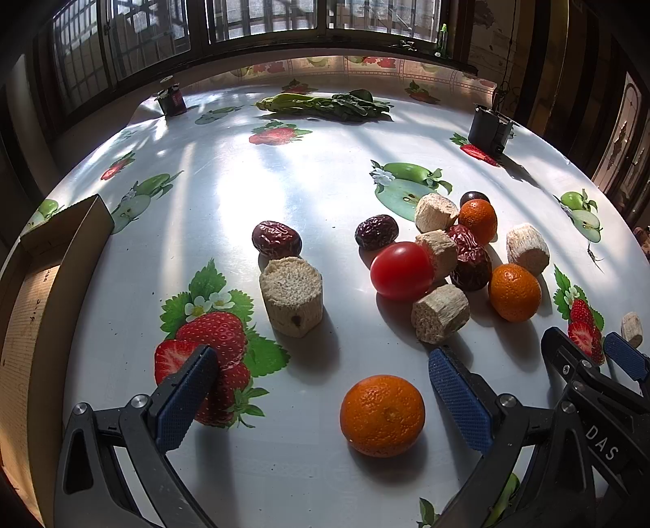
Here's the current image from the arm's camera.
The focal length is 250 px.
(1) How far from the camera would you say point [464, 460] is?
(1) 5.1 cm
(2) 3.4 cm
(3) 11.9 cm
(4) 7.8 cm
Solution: 4
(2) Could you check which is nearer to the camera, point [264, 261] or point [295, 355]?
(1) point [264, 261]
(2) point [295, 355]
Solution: 2
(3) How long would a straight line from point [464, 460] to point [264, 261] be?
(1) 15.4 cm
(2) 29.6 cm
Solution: 1
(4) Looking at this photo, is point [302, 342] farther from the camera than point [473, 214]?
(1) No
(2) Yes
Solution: 1
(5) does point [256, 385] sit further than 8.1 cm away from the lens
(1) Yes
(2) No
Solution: 1
